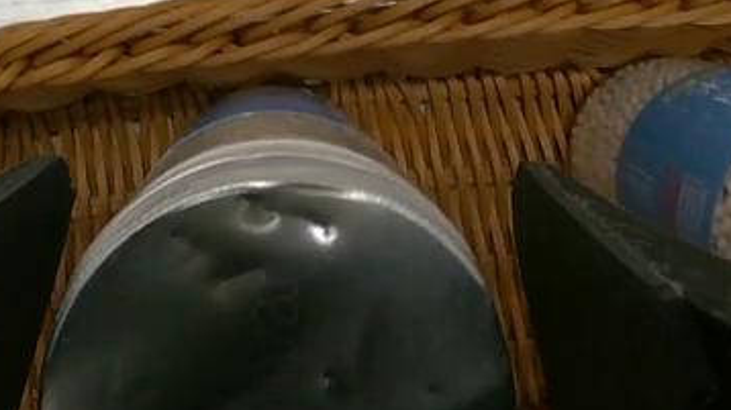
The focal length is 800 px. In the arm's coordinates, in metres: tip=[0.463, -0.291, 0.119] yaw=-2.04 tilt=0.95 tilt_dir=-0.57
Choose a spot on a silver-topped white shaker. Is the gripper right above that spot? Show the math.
Silver-topped white shaker: pixel (280, 355)
Going straight down, the gripper lands at: (286, 177)
Error right in the picture: about -0.006 m
Error up in the picture: about -0.017 m
Picture right, in the arm's axes = (cos(yaw), sin(yaw)) = (cos(-2.04), sin(-2.04)) = (-0.452, -0.892)
Picture up, in the arm's axes = (-sin(yaw), cos(yaw)) = (0.892, -0.452)
Move = error right * picture right + error up * picture up = -0.006 * (-0.452, -0.892) + (-0.017) * (0.892, -0.452) = (-0.012, 0.013) m
New position = tip + move = (0.463, -0.291) + (-0.012, 0.013) = (0.451, -0.278) m
Distance to move = sqrt((-0.012)^2 + 0.013^2) = 0.018 m
Lined up (within 0.02 m)? 0.018 < 0.02, so yes
